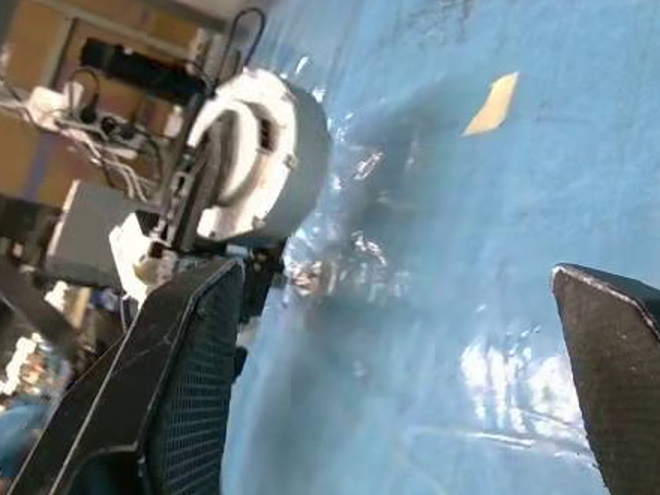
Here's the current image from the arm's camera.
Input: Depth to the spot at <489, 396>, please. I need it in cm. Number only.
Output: 20.3
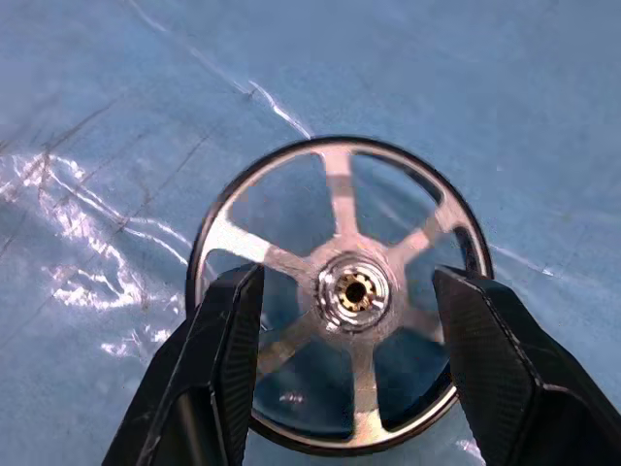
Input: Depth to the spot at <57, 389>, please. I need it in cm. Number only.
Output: 11.9
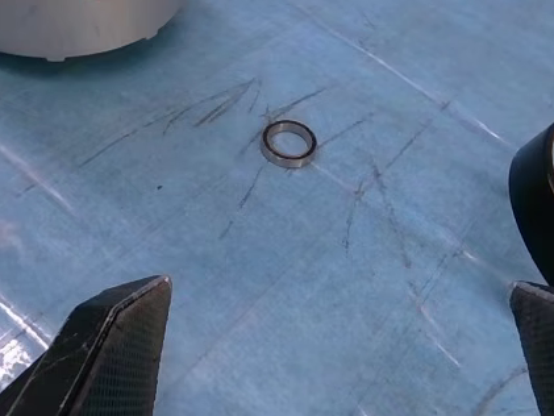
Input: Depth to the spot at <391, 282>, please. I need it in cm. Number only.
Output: 16.2
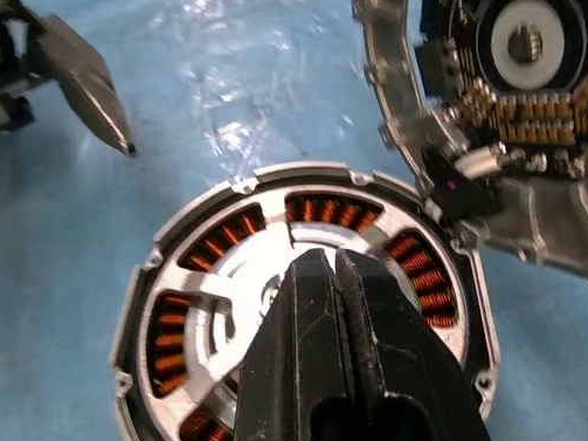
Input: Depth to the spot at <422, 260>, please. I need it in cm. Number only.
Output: 12.3
